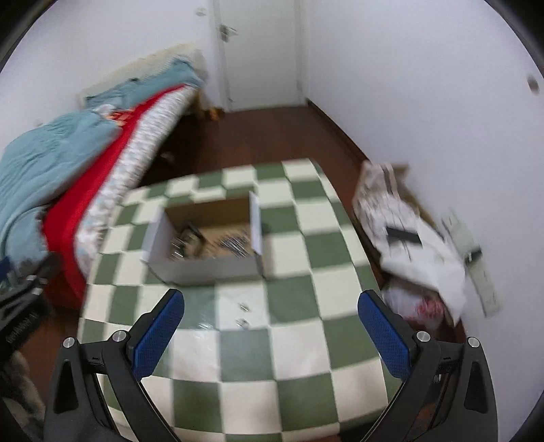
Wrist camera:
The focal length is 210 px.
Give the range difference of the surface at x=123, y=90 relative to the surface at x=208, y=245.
My estimate is 1.00 m.
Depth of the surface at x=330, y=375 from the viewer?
Estimated at 0.23 m.
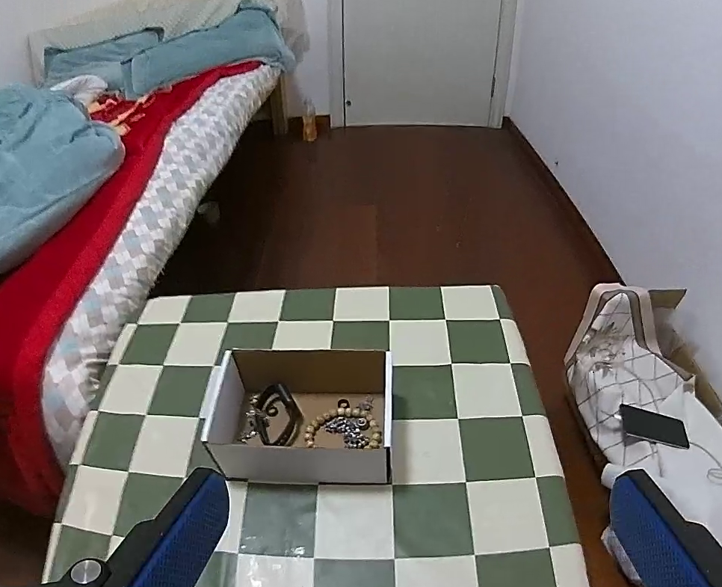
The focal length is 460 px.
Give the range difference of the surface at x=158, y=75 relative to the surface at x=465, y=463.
My estimate is 1.25 m.
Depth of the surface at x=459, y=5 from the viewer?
Estimated at 1.96 m.
